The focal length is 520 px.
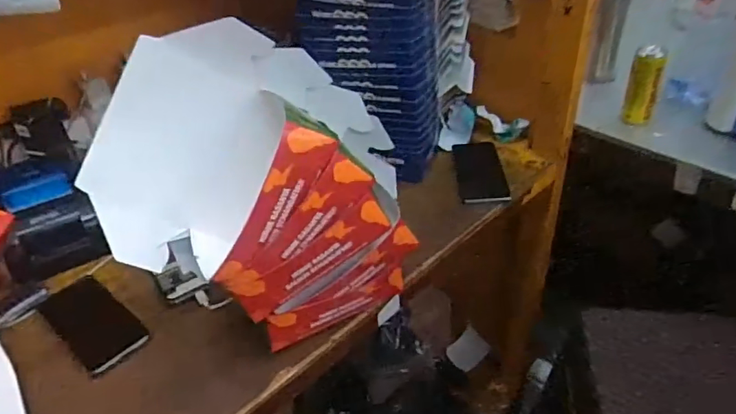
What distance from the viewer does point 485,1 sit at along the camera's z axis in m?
0.868

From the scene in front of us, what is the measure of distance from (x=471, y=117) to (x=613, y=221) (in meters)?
0.411

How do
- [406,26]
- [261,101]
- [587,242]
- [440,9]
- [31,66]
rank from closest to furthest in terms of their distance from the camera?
[261,101]
[406,26]
[440,9]
[31,66]
[587,242]

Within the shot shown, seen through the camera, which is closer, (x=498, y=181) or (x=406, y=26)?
(x=406, y=26)

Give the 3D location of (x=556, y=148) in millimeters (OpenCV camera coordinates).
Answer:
(310, -95, 857)

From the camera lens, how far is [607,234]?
1.099 metres

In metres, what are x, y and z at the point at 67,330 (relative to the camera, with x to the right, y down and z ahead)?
(-0.366, 0.150, 0.636)

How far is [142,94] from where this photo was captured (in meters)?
0.528

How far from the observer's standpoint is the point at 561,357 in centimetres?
107.7

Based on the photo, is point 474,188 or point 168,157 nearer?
point 168,157

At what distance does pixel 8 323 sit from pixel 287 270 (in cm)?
39.3

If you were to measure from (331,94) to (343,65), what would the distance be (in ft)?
0.632

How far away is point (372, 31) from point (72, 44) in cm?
59.6

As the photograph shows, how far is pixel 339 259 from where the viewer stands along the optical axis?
552 millimetres

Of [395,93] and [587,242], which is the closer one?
[395,93]

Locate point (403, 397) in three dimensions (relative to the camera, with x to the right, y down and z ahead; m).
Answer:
(0.075, 0.406, 1.110)

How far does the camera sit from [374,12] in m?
0.702

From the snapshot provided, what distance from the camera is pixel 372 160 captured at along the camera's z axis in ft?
2.128

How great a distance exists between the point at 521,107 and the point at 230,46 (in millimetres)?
541

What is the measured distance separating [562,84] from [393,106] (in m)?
0.262

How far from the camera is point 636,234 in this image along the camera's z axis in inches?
40.09

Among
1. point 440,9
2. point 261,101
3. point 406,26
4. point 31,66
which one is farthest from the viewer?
point 31,66

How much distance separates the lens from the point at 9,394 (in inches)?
21.46
